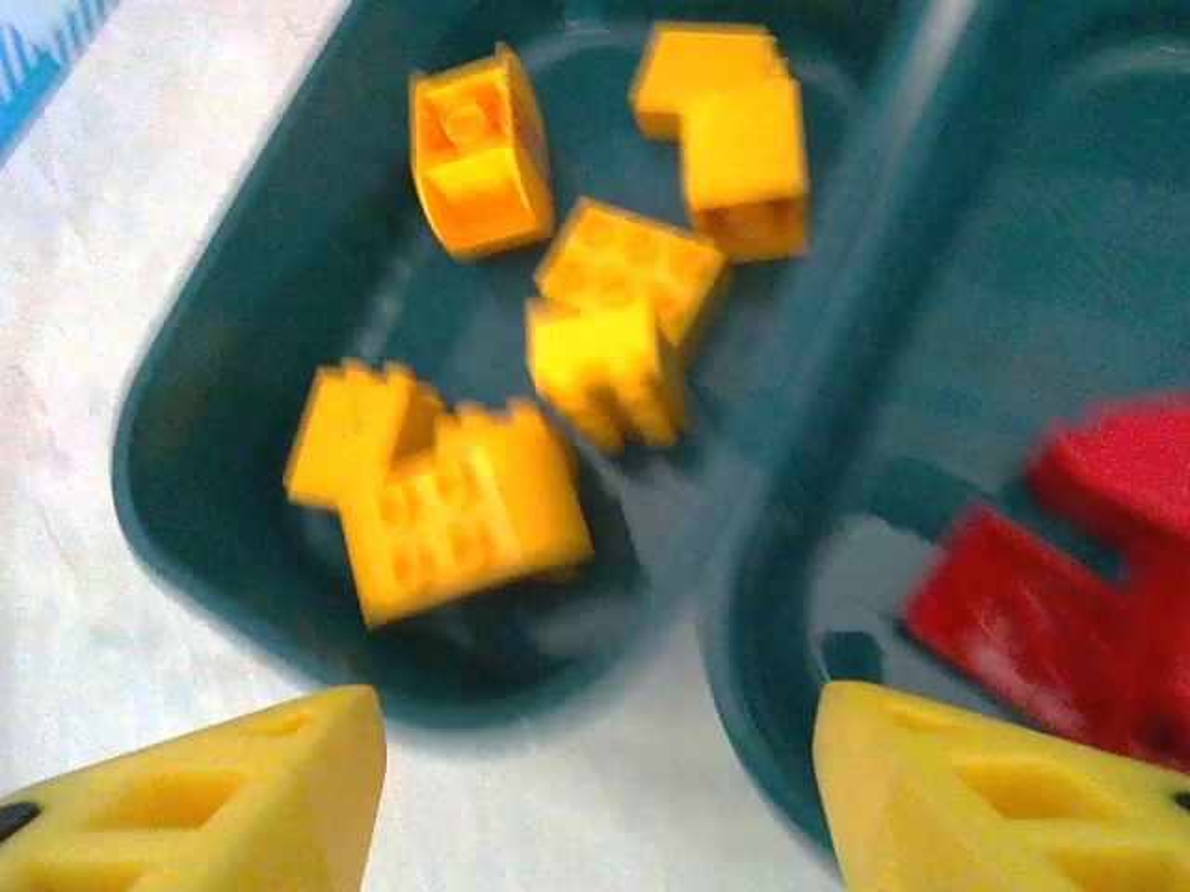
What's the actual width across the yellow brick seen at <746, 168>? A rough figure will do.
Best guess: 0.03 m.
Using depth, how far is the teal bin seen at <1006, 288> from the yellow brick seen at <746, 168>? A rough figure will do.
roughly 0.08 m
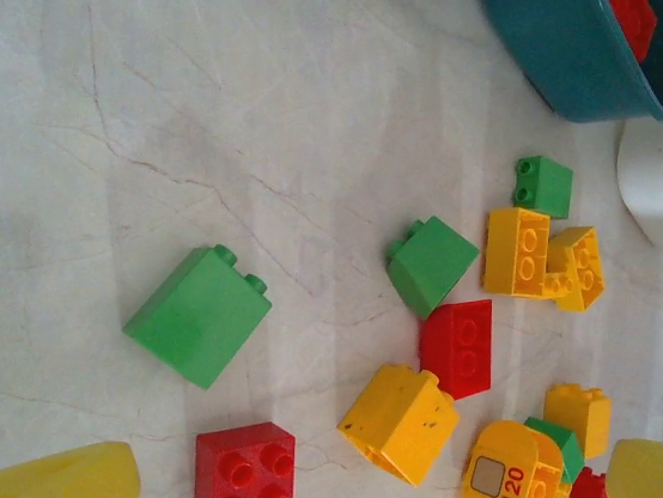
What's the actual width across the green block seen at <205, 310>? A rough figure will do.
Best guess: 0.03 m.
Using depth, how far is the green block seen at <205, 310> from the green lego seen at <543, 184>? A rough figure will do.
roughly 0.21 m
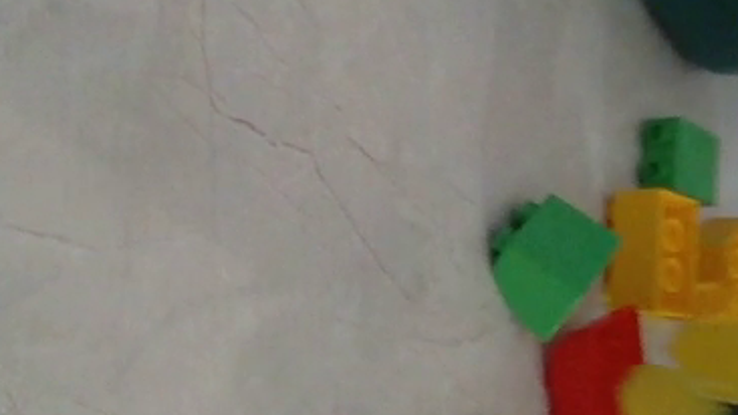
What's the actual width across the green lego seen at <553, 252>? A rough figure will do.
Best guess: 0.04 m.
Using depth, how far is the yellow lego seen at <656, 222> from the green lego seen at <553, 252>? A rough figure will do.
roughly 0.07 m
